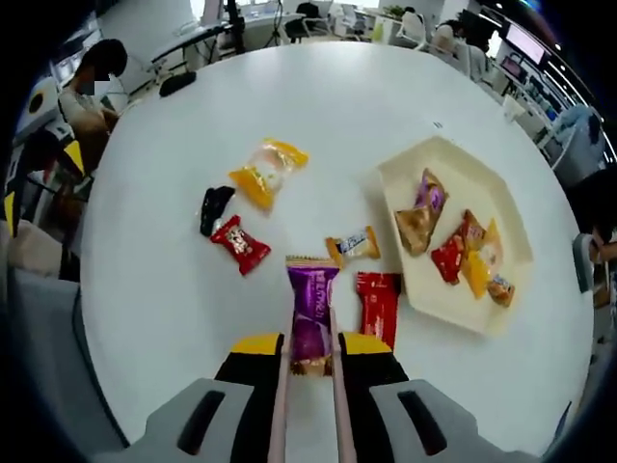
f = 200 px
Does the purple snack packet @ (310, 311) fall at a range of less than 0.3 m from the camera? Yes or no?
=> yes
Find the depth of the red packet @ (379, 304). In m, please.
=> 0.138
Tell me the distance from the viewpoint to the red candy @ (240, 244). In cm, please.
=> 15.4
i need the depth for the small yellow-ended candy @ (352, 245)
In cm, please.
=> 15.7
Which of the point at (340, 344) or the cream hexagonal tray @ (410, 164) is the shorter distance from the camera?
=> point at (340, 344)
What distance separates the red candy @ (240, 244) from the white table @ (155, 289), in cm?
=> 10.1
